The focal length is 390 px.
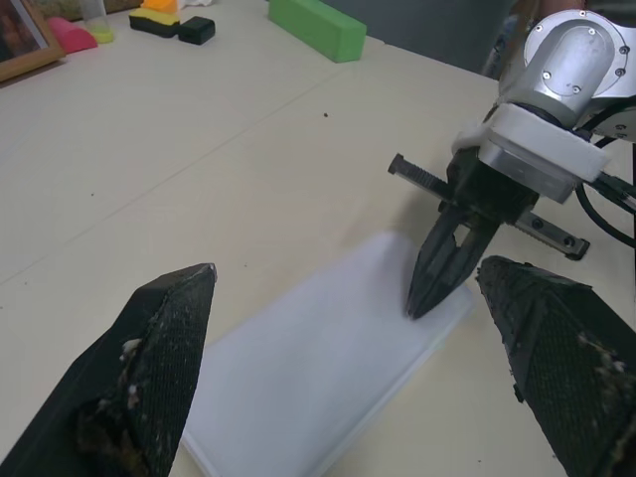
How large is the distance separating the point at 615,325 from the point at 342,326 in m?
0.20

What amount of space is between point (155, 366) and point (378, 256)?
253 mm

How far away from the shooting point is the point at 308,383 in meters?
0.23

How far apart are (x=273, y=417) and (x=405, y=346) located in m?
0.10

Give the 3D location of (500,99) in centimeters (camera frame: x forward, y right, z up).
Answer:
(23.1, 10.6, 8.3)

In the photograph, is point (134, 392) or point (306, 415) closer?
point (134, 392)

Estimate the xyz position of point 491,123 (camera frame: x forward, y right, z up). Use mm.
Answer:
(198, 86, 59)

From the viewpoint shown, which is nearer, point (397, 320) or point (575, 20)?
point (575, 20)

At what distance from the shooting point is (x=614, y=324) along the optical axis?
0.07 metres

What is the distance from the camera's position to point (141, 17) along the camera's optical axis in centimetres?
59.9

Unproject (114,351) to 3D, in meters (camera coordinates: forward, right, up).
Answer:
(0.062, -0.032, -0.017)

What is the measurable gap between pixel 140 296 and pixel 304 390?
17.3cm

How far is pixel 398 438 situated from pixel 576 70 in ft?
0.72

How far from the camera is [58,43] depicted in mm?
500

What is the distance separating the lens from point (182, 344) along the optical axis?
3.09 inches

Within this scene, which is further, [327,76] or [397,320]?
[327,76]

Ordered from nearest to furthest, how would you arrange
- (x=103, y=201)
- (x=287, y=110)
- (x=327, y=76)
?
(x=103, y=201)
(x=287, y=110)
(x=327, y=76)

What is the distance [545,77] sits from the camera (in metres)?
0.21

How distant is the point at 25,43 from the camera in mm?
467

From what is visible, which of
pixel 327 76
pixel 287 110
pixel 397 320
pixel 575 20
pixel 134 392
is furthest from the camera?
pixel 327 76

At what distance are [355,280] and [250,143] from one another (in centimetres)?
20.2

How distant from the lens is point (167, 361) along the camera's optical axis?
0.230 ft

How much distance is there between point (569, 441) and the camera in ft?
0.22
